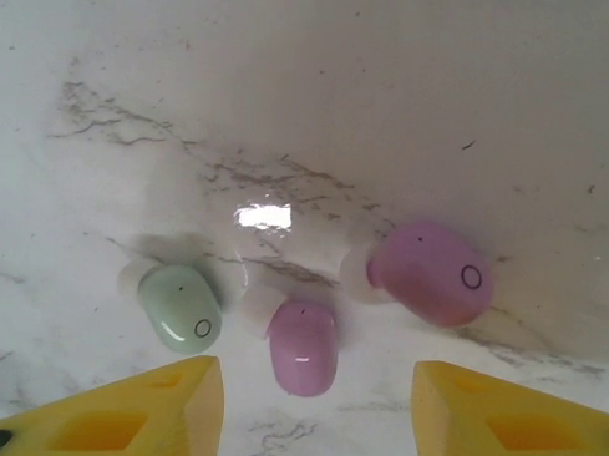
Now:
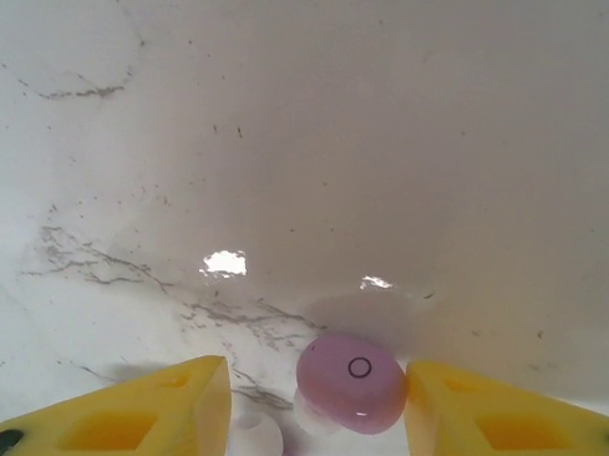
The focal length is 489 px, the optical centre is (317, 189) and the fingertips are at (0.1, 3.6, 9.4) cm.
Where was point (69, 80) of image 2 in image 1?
out of view
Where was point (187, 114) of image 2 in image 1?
out of view
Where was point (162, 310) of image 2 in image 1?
[185, 173]
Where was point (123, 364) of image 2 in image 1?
[148, 234]
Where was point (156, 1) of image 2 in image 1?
out of view
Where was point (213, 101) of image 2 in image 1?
out of view
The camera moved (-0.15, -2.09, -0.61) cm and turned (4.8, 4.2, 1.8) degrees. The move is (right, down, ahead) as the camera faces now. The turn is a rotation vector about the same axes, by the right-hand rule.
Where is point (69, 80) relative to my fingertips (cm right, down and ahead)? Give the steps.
Match in image 1: out of view, so can't triangulate
Estimated depth ≈ 9.2 cm
Right of the camera = (x - centre x) * depth / focal length = (69 - 317) * 9.2 / 489 = -4.7 cm
Down from the camera = (y - centre y) * depth / focal length = (80 - 189) * 9.2 / 489 = -2.1 cm
Offset = (right, down, depth) - fingertips = (-4.7, -2.1, 9.2) - (0.1, 3.6, 9.4) = (-4.8, -5.7, -0.2) cm
Between the fingers? no
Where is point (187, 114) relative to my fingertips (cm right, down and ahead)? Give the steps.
Match in image 1: out of view, so can't triangulate
Estimated depth ≈ 8.9 cm
Right of the camera = (x - centre x) * depth / focal length = (187 - 317) * 8.9 / 489 = -2.4 cm
Down from the camera = (y - centre y) * depth / focal length = (114 - 189) * 8.9 / 489 = -1.4 cm
Offset = (right, down, depth) - fingertips = (-2.4, -1.4, 8.9) - (0.1, 3.6, 9.4) = (-2.5, -5.0, -0.5) cm
Between the fingers? no
